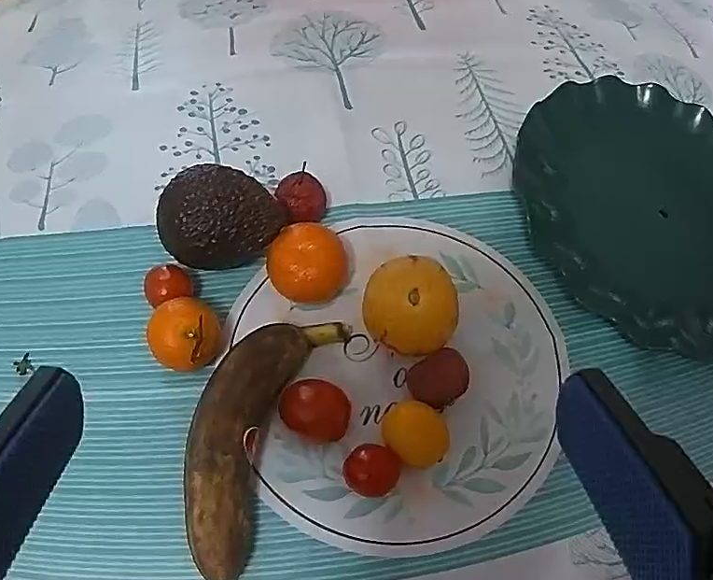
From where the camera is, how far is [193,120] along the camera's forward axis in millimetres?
398

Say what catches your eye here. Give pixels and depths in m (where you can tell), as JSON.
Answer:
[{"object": "stalk", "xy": [304, 169]}, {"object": "dark red plum-like fruit", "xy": [437, 376], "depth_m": 0.294}, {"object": "small tomato", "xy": [167, 283], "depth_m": 0.312}, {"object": "overripe brown banana", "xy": [232, 447], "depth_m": 0.265}, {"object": "large yellow-orange citrus", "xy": [410, 305], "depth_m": 0.290}, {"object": "orange mandarin", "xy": [306, 262], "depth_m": 0.312}]

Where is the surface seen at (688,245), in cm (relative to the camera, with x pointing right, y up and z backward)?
(24.1, 2.5, -36.6)

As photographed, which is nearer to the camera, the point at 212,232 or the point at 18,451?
the point at 18,451

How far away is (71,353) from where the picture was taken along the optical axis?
309 millimetres

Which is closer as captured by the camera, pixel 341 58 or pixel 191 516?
pixel 191 516

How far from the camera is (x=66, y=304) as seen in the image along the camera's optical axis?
32.2 centimetres

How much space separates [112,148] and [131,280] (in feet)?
0.377

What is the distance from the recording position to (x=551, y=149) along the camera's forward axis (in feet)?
1.266

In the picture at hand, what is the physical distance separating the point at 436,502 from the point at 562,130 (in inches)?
10.84

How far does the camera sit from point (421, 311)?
0.949 ft

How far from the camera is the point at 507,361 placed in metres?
0.329

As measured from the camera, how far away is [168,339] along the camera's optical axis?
11.29 inches

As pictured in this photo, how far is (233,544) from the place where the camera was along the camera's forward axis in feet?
0.818

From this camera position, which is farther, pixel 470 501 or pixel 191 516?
pixel 470 501

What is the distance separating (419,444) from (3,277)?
27.7 cm

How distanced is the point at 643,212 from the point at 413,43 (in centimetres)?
23.6

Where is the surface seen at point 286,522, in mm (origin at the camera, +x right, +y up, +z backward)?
(-34, -121, -279)
